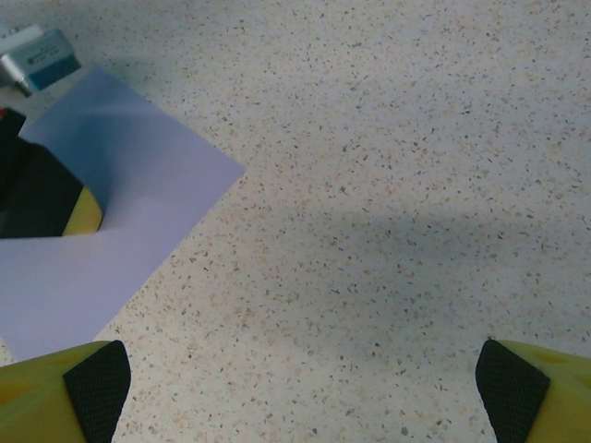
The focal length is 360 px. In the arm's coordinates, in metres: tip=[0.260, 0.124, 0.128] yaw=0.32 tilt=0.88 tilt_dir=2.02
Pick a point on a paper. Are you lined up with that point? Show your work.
Paper: at (150, 171)
Going straight down, the gripper lands at: (336, 371)
Gap right in the picture ≈ -0.134 m
Gap up in the picture ≈ 0.143 m
Picture right, in the arm's axes = (cos(yaw), sin(yaw)) = (cos(0.32), sin(0.32)) = (0.949, 0.315)
Picture up, in the arm's axes = (-sin(yaw), cos(yaw)) = (-0.315, 0.949)
Move = gap right × picture right + gap up × picture up = -0.134 × (0.949, 0.315) + 0.143 × (-0.315, 0.949) = (-0.172, 0.093) m
Goal = tip + move = (0.260, 0.124) + (-0.172, 0.093) = (0.088, 0.217) m
Length of the move = √((-0.172)² + 0.093²) = 0.196 m
Lined up (within 0.02 m)? 0.196 ≥ 0.02, so no
